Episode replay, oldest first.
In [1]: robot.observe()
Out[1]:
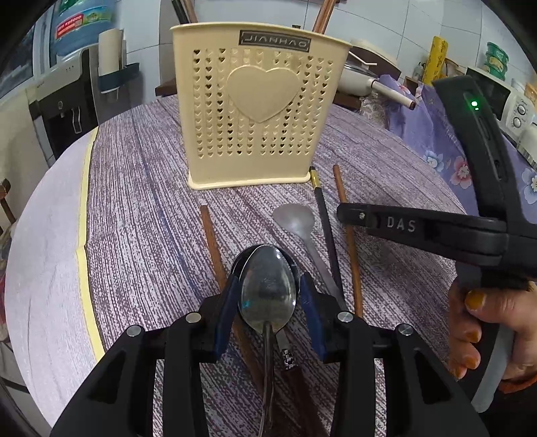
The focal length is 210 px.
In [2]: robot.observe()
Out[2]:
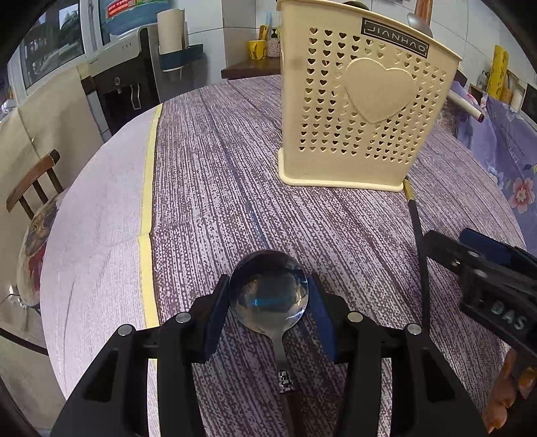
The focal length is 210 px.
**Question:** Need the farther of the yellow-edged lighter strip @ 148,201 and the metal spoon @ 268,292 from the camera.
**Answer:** the yellow-edged lighter strip

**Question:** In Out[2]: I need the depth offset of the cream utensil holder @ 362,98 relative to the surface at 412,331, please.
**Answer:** 50mm

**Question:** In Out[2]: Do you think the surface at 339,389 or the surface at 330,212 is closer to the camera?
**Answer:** the surface at 339,389

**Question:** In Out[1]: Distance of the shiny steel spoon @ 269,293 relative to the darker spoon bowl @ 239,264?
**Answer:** 26mm

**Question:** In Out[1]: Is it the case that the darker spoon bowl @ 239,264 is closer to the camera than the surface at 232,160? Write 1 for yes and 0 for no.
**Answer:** 1

